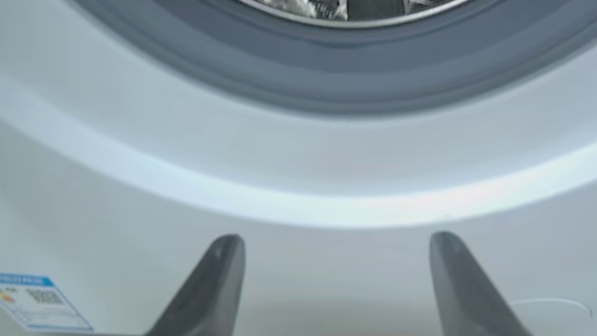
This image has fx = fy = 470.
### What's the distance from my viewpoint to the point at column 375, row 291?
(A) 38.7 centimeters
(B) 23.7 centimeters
A

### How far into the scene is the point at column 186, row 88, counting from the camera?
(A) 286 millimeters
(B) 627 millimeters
A

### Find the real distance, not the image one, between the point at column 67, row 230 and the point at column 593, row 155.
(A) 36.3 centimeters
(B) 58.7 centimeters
A

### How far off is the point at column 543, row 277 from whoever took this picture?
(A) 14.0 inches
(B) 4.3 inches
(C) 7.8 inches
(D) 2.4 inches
A

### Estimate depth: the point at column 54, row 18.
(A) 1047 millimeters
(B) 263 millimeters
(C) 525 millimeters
B

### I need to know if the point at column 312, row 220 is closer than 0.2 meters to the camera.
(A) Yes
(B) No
B

